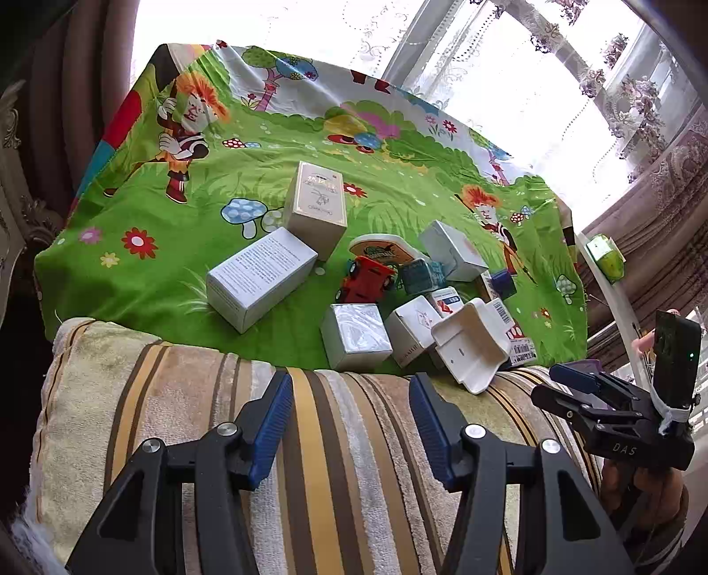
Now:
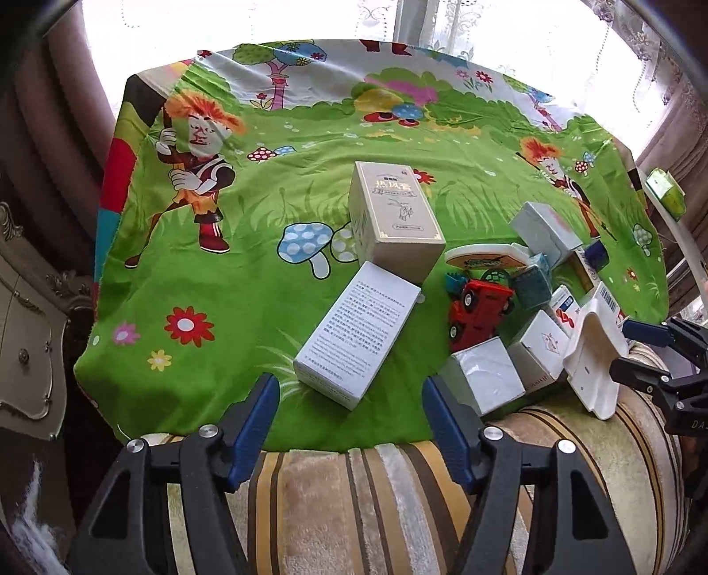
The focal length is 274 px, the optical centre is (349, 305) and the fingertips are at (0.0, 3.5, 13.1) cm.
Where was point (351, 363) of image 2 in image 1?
[248, 284]
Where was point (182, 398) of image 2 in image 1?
[117, 291]
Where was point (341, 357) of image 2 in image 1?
[242, 279]
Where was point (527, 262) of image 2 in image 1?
[414, 256]
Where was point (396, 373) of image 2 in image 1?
[285, 316]
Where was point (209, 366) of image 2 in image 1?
[145, 274]
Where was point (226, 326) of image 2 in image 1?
[167, 252]
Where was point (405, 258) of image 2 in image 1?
[313, 231]
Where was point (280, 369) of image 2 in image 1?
[196, 290]
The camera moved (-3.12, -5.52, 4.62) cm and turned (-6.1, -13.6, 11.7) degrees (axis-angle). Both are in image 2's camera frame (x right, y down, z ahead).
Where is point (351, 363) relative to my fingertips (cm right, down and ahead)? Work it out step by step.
In image 1: (248, 284)
Lens distortion: small
Corrected for the turn = (248, 284) rotated by (6.1, 13.6, -11.7) degrees = (311, 270)
Parallax in y = 270 - 363 = -93 px
Pixels from centre = 270 - 305 = -35 px
Depth = (focal length * move down - pixels from centre * move ahead) / parallax = (274 * (-5.52) - (-35) * 4.62) / (-93) = (-1512.48 - (-161.7)) / (-93) = -1350.78 / (-93) = 14.5 cm
Right of the camera = (x - centre x) * depth / focal length = (351 - 349) * 14.5 / 274 = 0.1 cm
Down from the camera = (y - centre y) * depth / focal length = (363 - 305) * 14.5 / 274 = 3.1 cm
From the fingertips = (right, down, depth) - fingertips = (0.1, 3.1, 14.5) - (0.0, 3.5, 13.1) = (0.1, -0.4, 1.4) cm
Between the fingers? maybe
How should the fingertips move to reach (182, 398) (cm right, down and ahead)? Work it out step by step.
In image 1: (117, 291)
Lens distortion: too large to triangulate
Depth by eye ~ 14.0 cm
Right of the camera ~ -10.3 cm
Down from the camera ~ 5.7 cm
From the fingertips = (right, down, depth) - fingertips = (-10.3, 5.7, 14.0) - (0.0, 3.5, 13.1) = (-10.3, 2.2, 0.9) cm
Between the fingers? no
